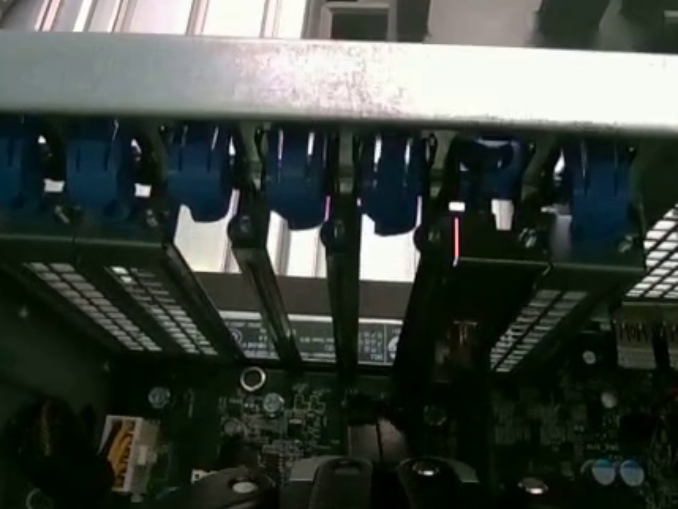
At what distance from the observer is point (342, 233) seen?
13.4 cm

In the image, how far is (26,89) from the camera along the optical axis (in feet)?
0.326

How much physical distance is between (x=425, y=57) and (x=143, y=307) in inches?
4.46

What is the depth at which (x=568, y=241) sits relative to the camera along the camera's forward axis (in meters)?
0.131

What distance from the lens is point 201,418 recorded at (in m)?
0.226

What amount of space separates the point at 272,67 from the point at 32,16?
0.964 ft

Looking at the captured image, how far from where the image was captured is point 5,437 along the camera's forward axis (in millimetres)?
163

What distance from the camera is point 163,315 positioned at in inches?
7.17

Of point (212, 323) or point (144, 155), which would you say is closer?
point (144, 155)

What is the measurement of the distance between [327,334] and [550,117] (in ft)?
0.388

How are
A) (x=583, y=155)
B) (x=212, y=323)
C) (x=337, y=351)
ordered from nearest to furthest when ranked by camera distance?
(x=583, y=155) < (x=212, y=323) < (x=337, y=351)

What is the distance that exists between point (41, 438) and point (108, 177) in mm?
80

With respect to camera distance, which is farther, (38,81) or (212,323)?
(212,323)

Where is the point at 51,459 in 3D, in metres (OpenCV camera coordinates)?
(-0.074, 0.052, 0.161)

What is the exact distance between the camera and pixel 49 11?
332 millimetres

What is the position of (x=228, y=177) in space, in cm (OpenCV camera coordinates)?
(-2.3, -1.6, 13.0)

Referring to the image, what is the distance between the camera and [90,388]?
0.693ft
